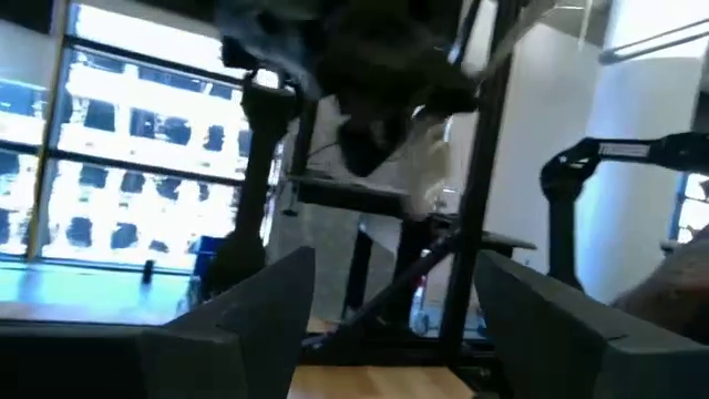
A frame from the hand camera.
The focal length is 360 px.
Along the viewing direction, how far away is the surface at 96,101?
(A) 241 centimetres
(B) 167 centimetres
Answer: A
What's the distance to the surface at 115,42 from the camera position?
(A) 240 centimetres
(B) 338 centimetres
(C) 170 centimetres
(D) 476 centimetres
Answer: A
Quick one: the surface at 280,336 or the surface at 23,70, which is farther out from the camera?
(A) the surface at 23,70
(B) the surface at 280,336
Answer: A
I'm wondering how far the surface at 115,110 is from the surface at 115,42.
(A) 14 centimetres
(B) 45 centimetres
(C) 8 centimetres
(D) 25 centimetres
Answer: B
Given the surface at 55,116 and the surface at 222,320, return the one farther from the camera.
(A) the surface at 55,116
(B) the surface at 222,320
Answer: A
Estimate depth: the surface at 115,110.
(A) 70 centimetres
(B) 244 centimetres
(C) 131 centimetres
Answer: B
